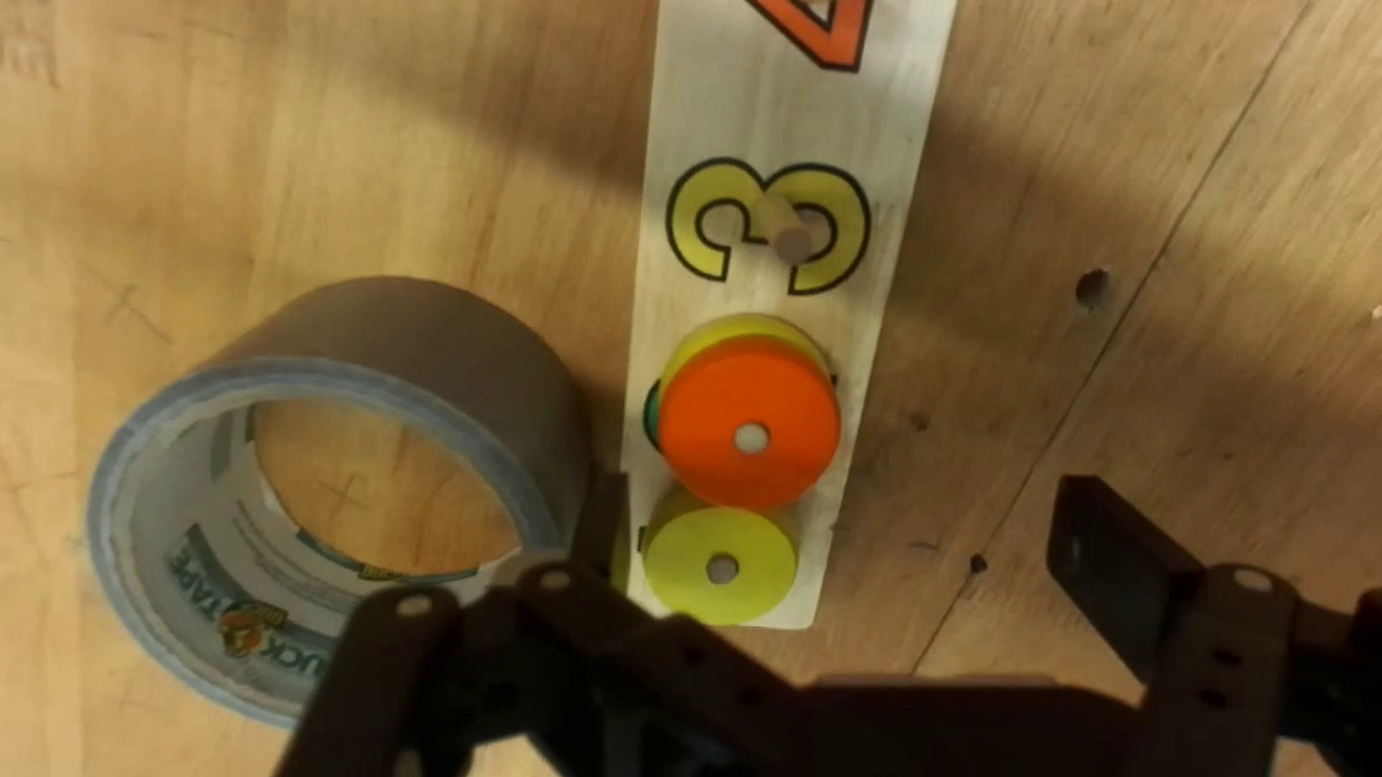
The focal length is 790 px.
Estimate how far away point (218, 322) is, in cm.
18.1
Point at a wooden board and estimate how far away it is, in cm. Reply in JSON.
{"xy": [789, 100], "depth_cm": 16.1}
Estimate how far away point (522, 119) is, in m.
0.162
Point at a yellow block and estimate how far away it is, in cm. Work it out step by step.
Location: (713, 543)
Opposite edges: (646, 540), (790, 588)
Size in pixels = √((790 - 646)² + (588 - 540)²) = 152 px
Actual size ≈ 3.6 cm
Depth = focal length · actual size / size in pixels = 790 · 3.6 / 152 = 18.7 cm
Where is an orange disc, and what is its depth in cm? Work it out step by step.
Location: (750, 411)
Opposite edges: (686, 487), (812, 360)
Size in pixels = √((812 - 686)² + (487 - 360)²) = 179 px
Actual size ≈ 3.7 cm
Depth = focal length · actual size / size in pixels = 790 · 3.7 / 179 = 16.3 cm
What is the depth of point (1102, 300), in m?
0.179
